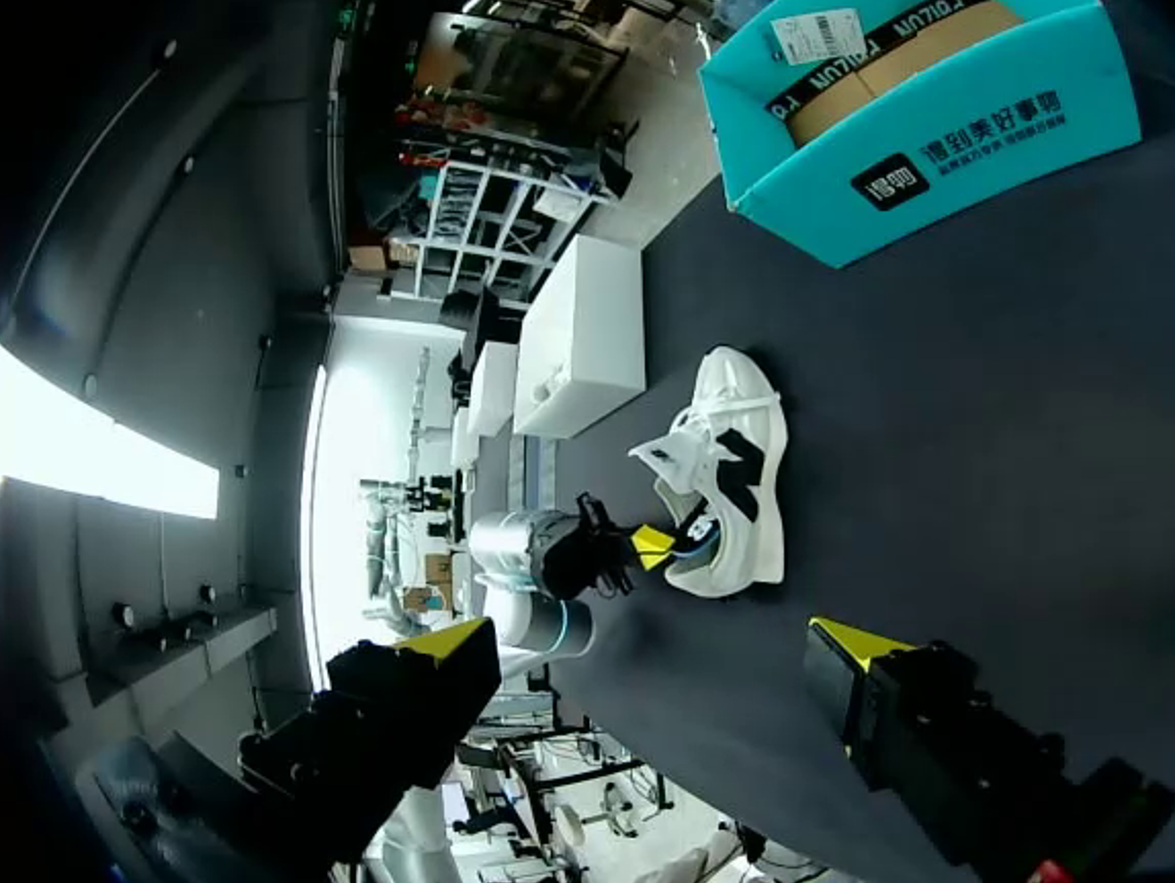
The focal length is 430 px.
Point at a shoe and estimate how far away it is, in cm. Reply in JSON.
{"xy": [719, 451], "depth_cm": 44.4}
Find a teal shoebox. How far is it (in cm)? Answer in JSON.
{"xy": [823, 195], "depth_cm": 28.9}
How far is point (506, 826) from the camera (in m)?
3.24
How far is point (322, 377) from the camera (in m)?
3.79
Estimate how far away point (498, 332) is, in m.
3.52
